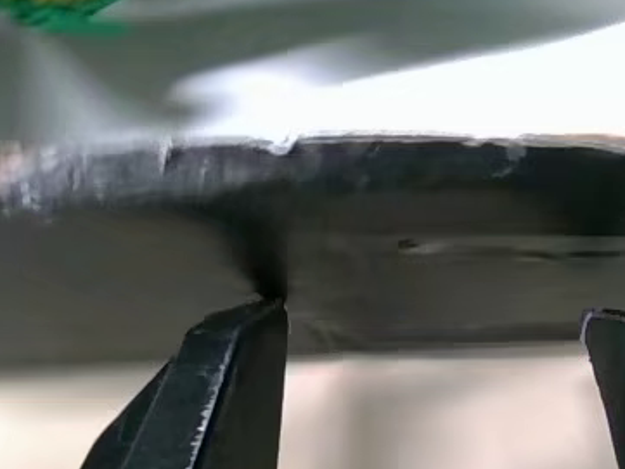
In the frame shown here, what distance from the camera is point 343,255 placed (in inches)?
3.45

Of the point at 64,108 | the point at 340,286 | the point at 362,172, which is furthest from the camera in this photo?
the point at 64,108

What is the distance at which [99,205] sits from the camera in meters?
0.071

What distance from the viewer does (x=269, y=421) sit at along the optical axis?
8.9 cm

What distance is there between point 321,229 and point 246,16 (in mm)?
89

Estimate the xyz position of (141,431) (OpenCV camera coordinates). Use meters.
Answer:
(-0.016, 0.019, 0.067)

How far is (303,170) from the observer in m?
0.068

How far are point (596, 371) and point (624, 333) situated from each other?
13 millimetres

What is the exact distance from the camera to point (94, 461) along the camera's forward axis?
0.213 ft

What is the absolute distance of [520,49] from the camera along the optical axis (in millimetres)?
153

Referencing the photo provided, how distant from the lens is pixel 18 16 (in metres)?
0.150

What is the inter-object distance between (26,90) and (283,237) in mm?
91

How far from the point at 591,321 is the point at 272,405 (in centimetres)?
5.0

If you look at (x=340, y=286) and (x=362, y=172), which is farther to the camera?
(x=340, y=286)

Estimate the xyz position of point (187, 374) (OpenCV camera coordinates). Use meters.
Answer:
(-0.013, 0.015, 0.073)

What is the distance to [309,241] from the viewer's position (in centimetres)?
8.2

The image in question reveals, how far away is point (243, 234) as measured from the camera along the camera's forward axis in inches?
3.10

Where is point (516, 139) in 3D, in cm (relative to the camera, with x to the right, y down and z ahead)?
(2.1, -1.0, 6.8)

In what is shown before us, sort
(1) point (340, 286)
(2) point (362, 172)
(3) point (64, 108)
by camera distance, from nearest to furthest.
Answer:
(2) point (362, 172) < (1) point (340, 286) < (3) point (64, 108)

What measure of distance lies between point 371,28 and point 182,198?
0.314 ft

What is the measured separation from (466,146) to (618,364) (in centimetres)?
4.5

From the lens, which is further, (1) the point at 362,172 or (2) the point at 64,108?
(2) the point at 64,108
